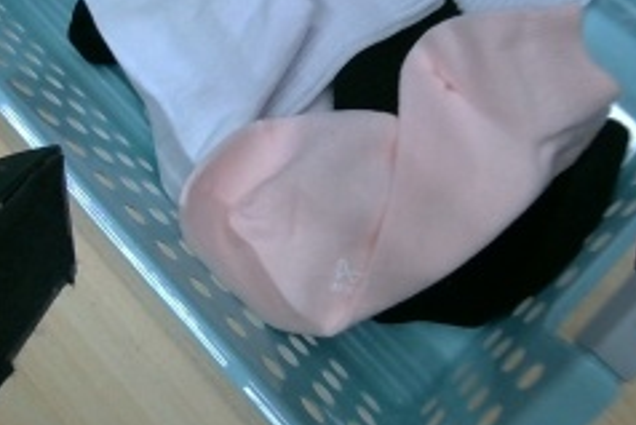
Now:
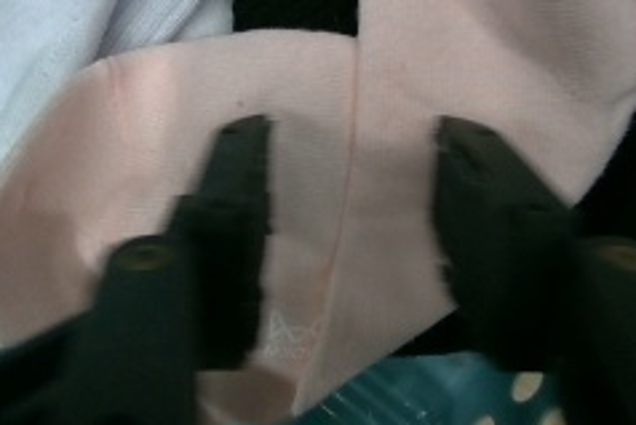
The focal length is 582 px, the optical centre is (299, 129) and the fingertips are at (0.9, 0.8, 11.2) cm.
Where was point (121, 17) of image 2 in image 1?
[273, 100]
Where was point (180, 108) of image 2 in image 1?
[300, 147]
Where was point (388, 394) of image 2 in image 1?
[406, 362]
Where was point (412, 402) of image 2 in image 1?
[422, 369]
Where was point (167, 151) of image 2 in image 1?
[291, 168]
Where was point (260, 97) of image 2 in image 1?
[343, 143]
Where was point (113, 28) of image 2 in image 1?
[268, 105]
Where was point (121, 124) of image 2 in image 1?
[267, 153]
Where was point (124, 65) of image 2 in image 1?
[272, 125]
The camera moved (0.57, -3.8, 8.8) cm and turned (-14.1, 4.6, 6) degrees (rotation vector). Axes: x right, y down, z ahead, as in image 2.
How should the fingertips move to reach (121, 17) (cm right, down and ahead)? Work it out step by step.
In image 1: (273, 100)
Lens distortion: small
Corrected for the turn = (273, 100) rotated by (14.1, -4.6, -6) degrees = (213, -43)
Shift in x = 213 − 121 = 92 px
Pixels from centre = 213 − 299 = -86 px
Depth = (focal length × move right − pixels from centre × move ahead) / shift = (582 × 0.57 − (-86) × 8.8) / 92 = (331.74 − (-756.8)) / 92 = 1088.54 / 92 = 11.8 cm
Right of the camera = (x − centre x) × depth / focal length = (121 − 299) × 11.8 / 582 = -3.6 cm
Down from the camera = (y − centre y) × depth / focal length = (17 − 129) × 11.8 / 582 = -2.3 cm
From the fingertips = (right, down, depth) − fingertips = (-3.6, -2.3, 11.8) − (0.9, 0.8, 11.2) = (-4.5, -3.1, 0.6) cm
Would the fingertips close on that exact spot? no
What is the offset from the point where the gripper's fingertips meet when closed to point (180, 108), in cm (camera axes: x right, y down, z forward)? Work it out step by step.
In image 1: (300, 147)
Lens distortion: small
Corrected for the turn = (300, 147) rotated by (14.1, -4.6, -6) degrees = (247, 4)
Shift in y = 4 − 108 = -104 px
Pixels from centre = 4 − 129 = -125 px
Depth = (focal length × move down − pixels from centre × move ahead) / shift = (582 × (-3.8) − (-125) × 8.8) / (-104) = (-2211.6 − (-1100)) / (-104) = -1111.6 / (-104) = 10.7 cm
Right of the camera = (x − centre x) × depth / focal length = (180 − 299) × 10.7 / 582 = -2.2 cm
Down from the camera = (y − centre y) × depth / focal length = (108 − 129) × 10.7 / 582 = -0.4 cm
From the fingertips = (right, down, depth) − fingertips = (-2.2, -0.4, 10.7) − (0.9, 0.8, 11.2) = (-3.1, -1.2, -0.5) cm
Would the fingertips close on that exact spot? maybe
